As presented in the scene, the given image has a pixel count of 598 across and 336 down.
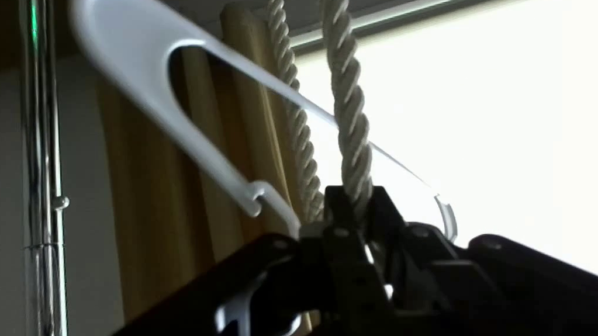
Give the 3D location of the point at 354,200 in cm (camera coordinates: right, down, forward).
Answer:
(2.0, 1.2, 15.6)

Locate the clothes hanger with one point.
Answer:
(129,33)

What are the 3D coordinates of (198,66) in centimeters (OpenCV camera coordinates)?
(-27.9, -28.2, 117.3)

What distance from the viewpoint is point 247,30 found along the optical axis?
1201 millimetres

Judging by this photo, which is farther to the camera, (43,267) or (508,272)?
(43,267)

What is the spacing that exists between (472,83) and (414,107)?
176 millimetres

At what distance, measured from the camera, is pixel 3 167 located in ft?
5.213

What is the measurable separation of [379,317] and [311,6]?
4.679ft

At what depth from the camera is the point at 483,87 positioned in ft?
4.152

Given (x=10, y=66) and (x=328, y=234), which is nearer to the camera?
(x=328, y=234)

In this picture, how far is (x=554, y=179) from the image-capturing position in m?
1.186

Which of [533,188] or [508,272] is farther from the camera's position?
[533,188]

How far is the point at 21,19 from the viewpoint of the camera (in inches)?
13.37

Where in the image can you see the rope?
(348, 88)

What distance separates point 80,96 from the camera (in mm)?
1444

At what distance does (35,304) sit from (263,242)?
253mm

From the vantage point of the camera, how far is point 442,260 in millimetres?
112

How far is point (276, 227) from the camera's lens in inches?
44.19

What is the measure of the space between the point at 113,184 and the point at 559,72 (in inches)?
51.48
